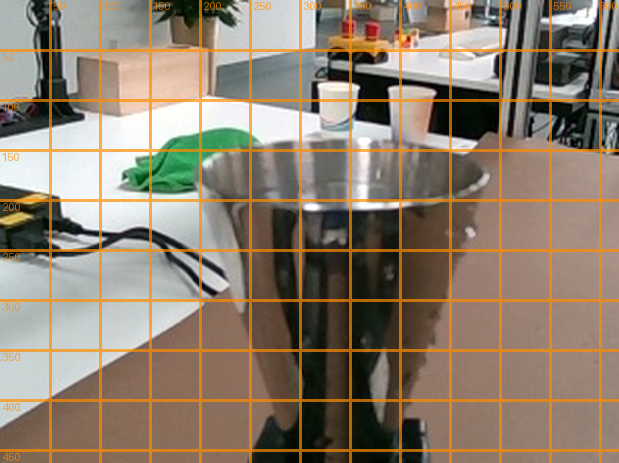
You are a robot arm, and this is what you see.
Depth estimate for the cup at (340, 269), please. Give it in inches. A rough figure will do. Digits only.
4

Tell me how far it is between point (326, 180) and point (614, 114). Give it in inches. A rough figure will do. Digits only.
67

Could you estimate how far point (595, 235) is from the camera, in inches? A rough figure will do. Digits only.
33

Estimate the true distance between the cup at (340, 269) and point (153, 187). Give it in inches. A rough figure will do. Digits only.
35

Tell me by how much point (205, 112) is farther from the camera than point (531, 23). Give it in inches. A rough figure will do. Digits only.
8

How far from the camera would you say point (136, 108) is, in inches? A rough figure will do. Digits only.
54

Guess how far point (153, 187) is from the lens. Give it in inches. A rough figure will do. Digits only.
38

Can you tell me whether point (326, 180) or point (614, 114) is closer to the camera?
point (326, 180)

